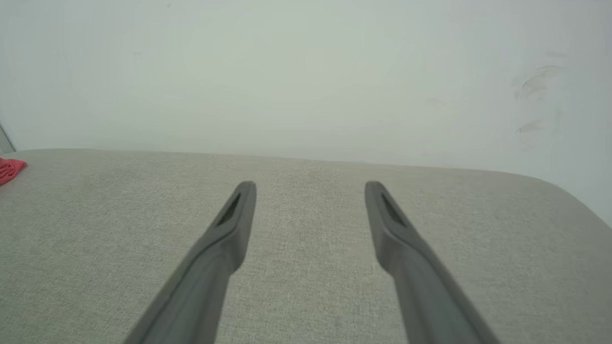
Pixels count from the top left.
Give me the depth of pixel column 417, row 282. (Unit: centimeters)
approximately 6.8 centimetres
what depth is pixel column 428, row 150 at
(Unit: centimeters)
approximately 61.0 centimetres
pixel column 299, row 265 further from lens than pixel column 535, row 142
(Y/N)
N
